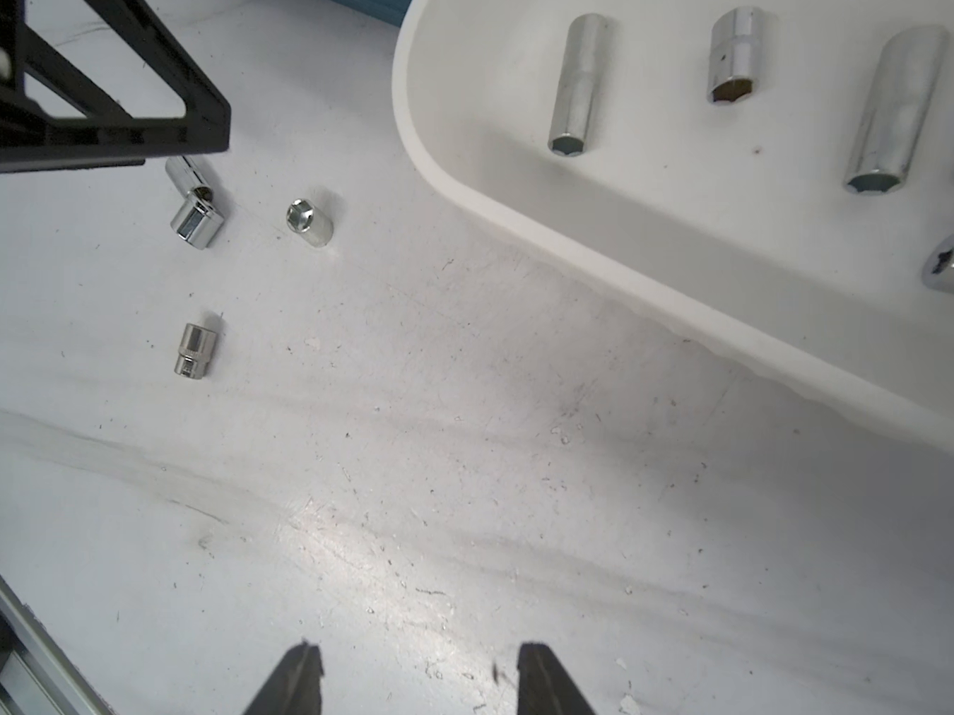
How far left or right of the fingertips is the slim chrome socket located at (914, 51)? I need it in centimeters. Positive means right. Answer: +17.3
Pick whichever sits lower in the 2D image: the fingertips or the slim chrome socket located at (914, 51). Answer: the fingertips
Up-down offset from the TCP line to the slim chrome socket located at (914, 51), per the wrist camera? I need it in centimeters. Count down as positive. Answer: -11.6
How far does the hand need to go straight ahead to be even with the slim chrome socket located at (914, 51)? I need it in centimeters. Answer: 14.1
